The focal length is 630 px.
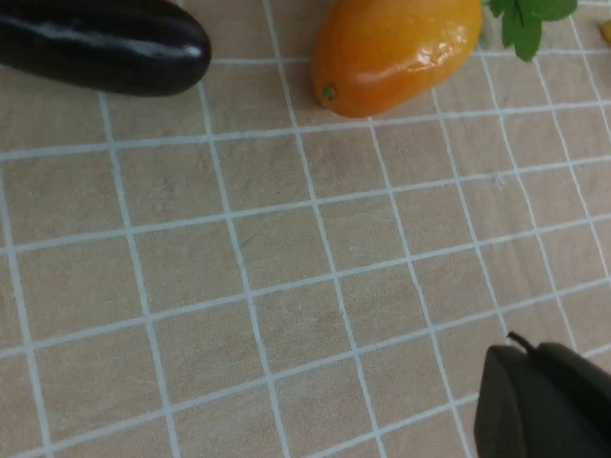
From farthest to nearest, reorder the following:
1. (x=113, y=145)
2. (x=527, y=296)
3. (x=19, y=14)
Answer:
(x=527, y=296) → (x=113, y=145) → (x=19, y=14)

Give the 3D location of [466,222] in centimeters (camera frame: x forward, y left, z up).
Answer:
(38.4, -9.6, 0.4)

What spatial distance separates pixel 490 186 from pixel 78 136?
24.8cm

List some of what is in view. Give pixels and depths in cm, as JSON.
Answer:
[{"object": "eggplant", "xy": [36, 31], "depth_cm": 24.6}]

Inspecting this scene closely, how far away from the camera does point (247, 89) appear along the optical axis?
13.40 inches

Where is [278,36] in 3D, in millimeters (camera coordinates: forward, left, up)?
(360, 15, 110)

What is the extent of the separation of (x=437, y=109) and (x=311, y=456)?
0.225m

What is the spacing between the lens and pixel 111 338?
0.272m

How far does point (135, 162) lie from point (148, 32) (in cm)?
6.5

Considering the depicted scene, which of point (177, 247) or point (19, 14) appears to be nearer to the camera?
point (19, 14)

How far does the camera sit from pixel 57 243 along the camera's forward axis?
27.3 centimetres

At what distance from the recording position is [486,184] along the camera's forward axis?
402 millimetres

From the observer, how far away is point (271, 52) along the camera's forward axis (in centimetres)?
35.5

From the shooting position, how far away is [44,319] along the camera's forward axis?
262 mm

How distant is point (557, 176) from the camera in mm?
435

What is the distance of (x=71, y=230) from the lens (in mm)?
277

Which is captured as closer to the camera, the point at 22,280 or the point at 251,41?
the point at 22,280

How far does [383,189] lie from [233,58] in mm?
111
